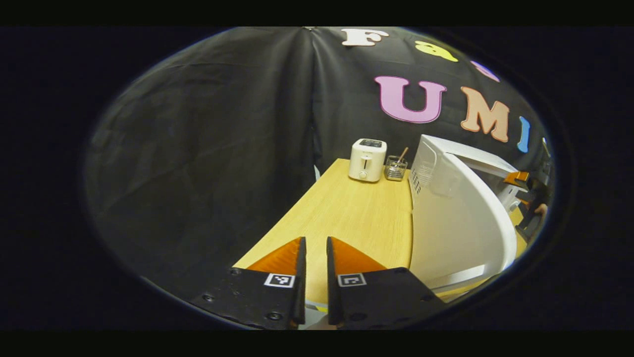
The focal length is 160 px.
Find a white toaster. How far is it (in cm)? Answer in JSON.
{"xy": [368, 149], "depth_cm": 51.5}
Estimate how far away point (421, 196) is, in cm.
37.3
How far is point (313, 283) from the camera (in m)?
0.23
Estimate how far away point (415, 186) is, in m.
0.46
